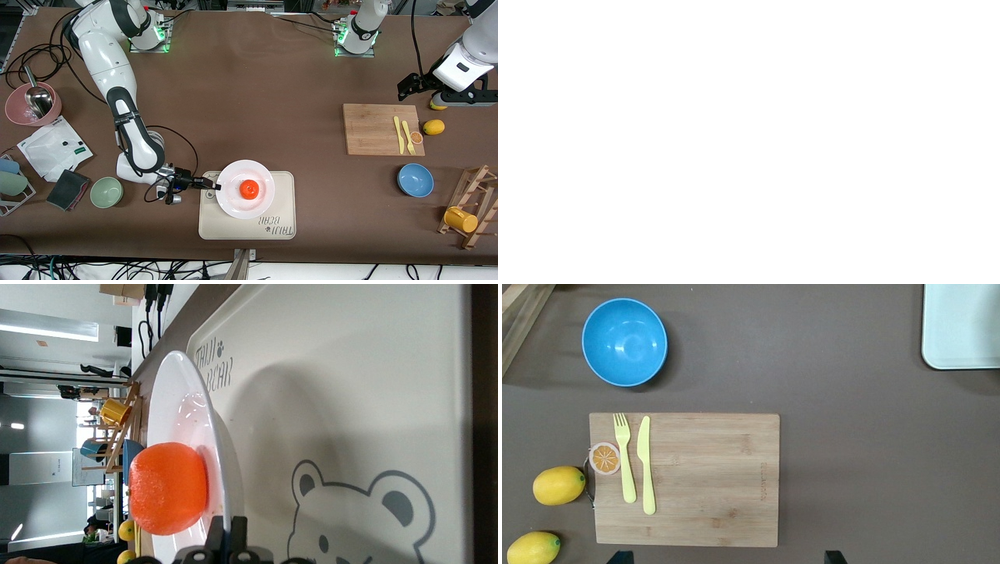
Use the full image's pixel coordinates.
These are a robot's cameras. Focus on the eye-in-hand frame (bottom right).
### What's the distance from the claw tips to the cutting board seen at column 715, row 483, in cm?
~40.6 cm

